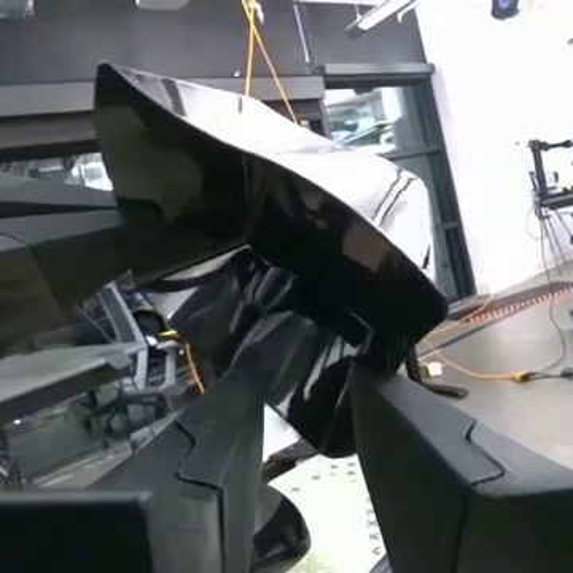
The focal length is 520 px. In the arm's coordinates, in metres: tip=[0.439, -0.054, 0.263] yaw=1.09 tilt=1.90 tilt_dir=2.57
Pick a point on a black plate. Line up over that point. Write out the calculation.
Black plate: at (271, 207)
Spot straight below the gripper: (313, 373)
Gap right in the image ≈ 0.002 m
Gap up in the image ≈ 0.007 m
Image right, in the arm's axes = (cos(yaw), sin(yaw)) = (cos(1.09), sin(1.09)) = (0.462, 0.887)
Image up, in the arm's axes = (-sin(yaw), cos(yaw)) = (-0.887, 0.462)
Move = gap right × image right + gap up × image up = 0.002 × (0.462, 0.887) + 0.007 × (-0.887, 0.462) = (-0.005, 0.005) m
Goal = tip + move = (0.439, -0.054) + (-0.005, 0.005) = (0.434, -0.049) m
Length of the move = √((-0.005)² + 0.005²) = 0.007 m
Lined up already (within 0.02 m)? 0.007 < 0.02, so yes
